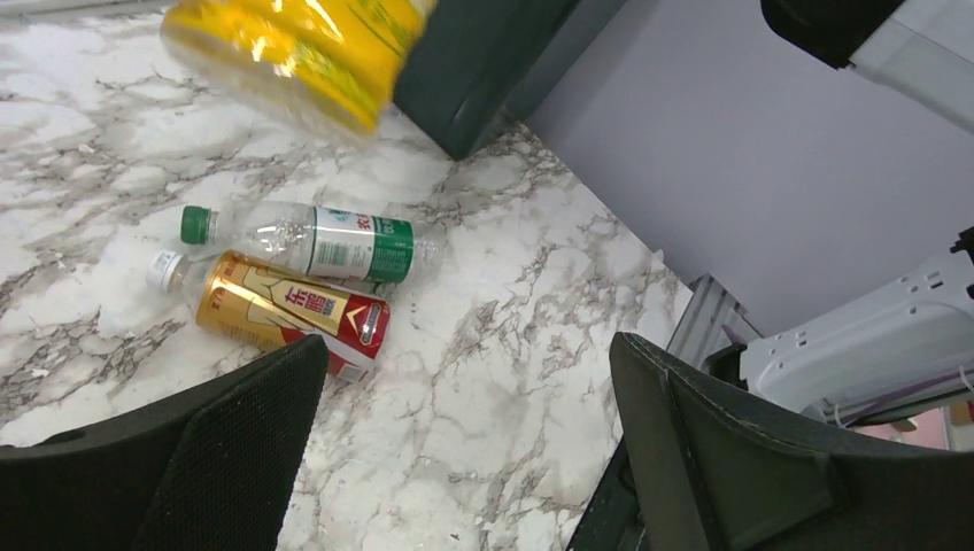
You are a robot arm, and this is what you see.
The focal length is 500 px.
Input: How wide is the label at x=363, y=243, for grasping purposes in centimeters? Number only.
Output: 6
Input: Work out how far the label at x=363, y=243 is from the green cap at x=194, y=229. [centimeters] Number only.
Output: 14
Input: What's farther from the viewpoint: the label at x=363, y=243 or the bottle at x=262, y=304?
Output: label
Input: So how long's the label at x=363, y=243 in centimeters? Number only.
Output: 9
